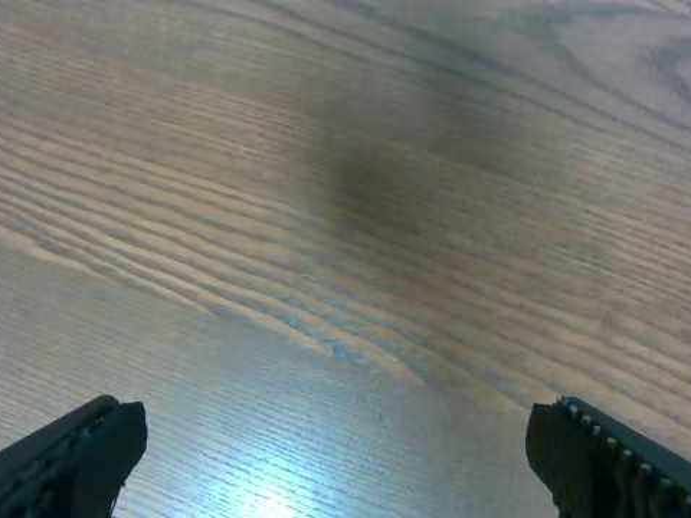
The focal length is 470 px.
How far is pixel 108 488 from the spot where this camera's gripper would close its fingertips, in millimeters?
44

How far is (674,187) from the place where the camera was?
30.0 cm

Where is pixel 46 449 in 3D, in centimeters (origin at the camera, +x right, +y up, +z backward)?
(-4.5, -2.9, -6.9)

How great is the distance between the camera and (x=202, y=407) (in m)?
0.281

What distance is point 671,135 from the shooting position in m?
0.306

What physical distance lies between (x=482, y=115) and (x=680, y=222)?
0.141 metres

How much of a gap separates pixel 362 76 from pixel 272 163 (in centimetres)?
8.5

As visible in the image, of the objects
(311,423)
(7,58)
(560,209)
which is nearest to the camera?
(311,423)

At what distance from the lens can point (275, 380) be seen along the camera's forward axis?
0.283m

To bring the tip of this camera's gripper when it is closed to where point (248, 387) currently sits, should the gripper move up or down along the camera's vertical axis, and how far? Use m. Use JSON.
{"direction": "down", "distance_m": 0.044}

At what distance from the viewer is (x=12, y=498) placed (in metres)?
0.062

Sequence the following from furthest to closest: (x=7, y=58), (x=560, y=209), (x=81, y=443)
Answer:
1. (x=7, y=58)
2. (x=560, y=209)
3. (x=81, y=443)

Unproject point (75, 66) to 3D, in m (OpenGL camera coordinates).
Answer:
(-0.188, 0.133, -0.319)

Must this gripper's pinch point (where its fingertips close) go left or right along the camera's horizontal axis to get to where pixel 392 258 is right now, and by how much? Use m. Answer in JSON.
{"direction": "right", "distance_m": 0.032}

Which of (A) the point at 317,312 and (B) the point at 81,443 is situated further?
(A) the point at 317,312

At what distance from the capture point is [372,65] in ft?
1.039

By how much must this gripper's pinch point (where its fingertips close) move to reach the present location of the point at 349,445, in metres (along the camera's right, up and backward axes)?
(0.004, -0.077, -0.181)

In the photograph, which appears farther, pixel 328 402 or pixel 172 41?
pixel 172 41

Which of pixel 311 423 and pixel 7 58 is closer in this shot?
pixel 311 423

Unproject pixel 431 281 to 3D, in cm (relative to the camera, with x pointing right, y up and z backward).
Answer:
(5.3, -1.4, -29.2)

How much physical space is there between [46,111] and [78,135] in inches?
1.19

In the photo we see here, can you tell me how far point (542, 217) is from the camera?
298mm

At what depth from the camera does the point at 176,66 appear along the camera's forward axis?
318 mm

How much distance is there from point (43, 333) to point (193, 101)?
0.178 m

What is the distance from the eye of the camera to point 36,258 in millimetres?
297

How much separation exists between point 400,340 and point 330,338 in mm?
43
